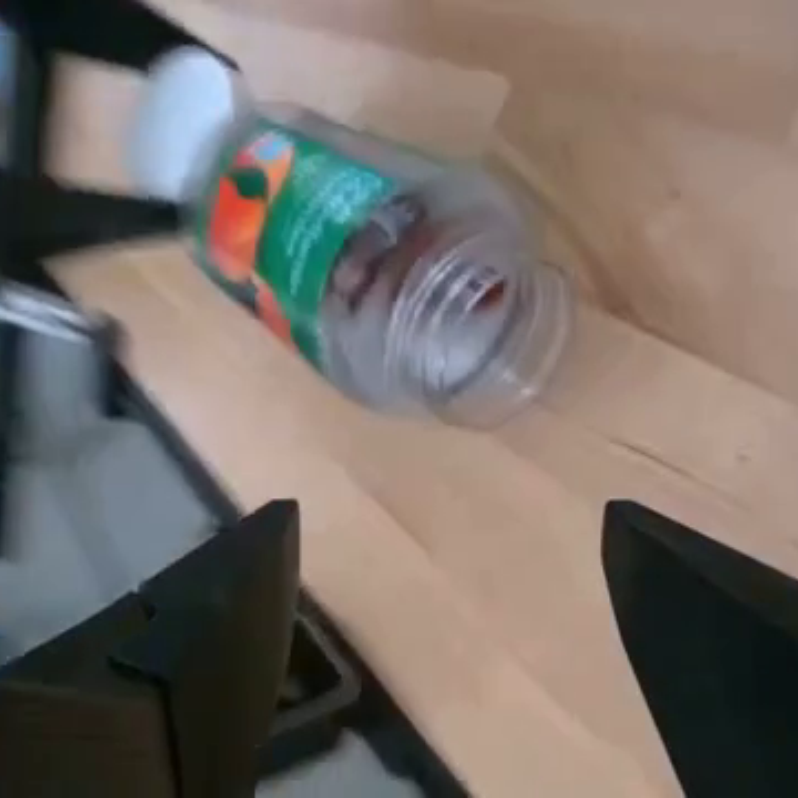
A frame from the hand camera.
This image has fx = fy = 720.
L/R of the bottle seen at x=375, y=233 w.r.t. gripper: left
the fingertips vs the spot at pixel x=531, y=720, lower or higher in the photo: higher
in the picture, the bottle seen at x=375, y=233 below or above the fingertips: above
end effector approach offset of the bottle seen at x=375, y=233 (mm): 67
